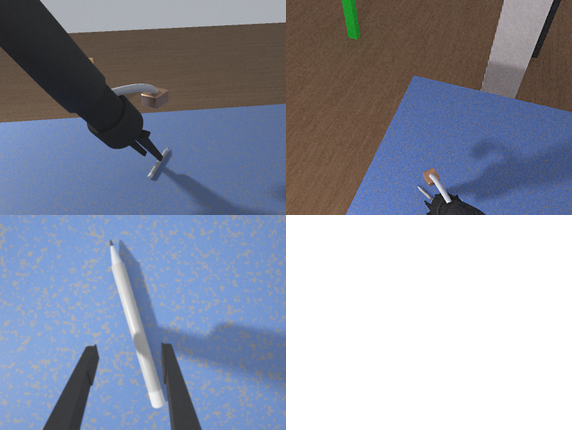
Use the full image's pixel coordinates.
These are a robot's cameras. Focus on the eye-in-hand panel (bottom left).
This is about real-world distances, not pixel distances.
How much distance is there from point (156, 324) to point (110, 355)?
0.04m

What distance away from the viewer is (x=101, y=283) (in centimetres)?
13.2

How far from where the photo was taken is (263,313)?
0.14 metres

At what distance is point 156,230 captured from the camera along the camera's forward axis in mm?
136

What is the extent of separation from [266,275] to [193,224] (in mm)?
62

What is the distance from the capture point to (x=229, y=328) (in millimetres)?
136

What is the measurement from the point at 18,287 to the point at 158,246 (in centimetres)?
9.5

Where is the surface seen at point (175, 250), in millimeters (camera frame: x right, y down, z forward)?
(22, -49, 136)

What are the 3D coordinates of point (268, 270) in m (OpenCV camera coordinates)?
(0.088, -0.037, 0.140)

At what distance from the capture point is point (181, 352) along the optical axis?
0.13 m

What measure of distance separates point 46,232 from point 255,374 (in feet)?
0.56

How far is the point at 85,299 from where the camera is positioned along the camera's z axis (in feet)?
0.43

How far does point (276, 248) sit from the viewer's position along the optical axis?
14.1 cm

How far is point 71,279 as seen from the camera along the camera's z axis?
5.16 inches
